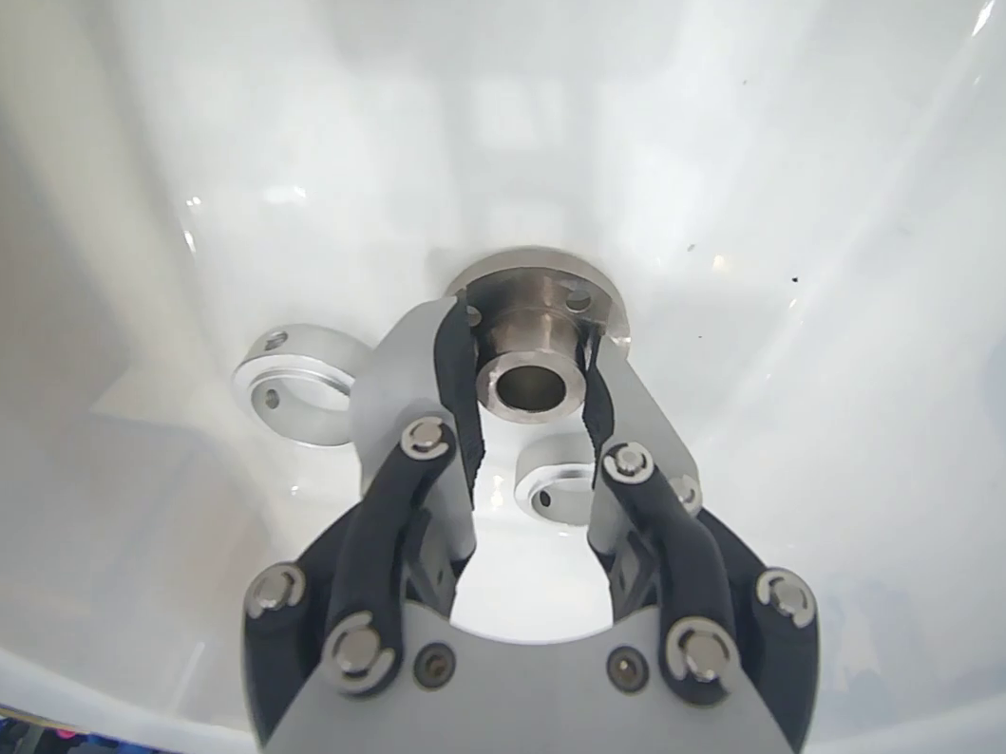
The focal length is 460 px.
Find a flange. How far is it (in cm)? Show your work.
Position in the image: (535, 307)
Edges: (521, 249), (569, 412)
Apparent span = √((569 - 521)² + (412 - 249)²) = 170 px
True span ≈ 5.0 cm
Distance = focal length × true span / apparent span = 460 × 5.0 / 170 = 13.5 cm
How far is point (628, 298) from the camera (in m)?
0.13
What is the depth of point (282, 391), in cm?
15.9
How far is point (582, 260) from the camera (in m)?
0.12
